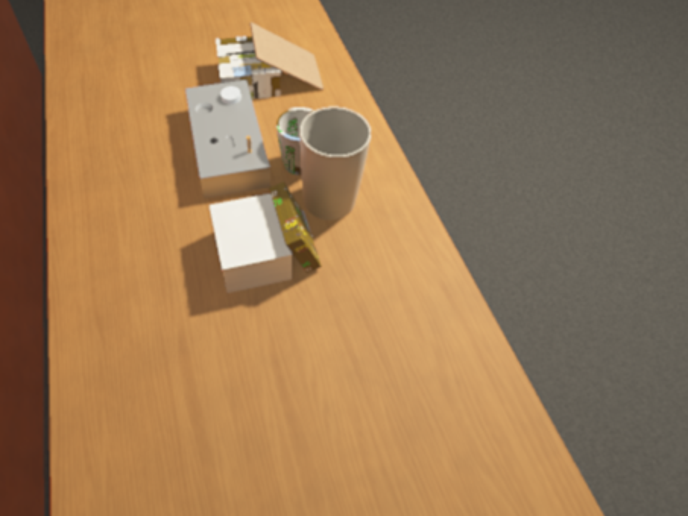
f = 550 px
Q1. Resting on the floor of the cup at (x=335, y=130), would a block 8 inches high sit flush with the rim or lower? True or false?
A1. false

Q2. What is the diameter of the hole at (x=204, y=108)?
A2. 1 inch

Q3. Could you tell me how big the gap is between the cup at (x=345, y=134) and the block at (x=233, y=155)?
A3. 2 inches

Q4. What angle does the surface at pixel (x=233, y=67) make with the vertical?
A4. 89°

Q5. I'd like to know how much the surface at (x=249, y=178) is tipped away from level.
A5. 89°

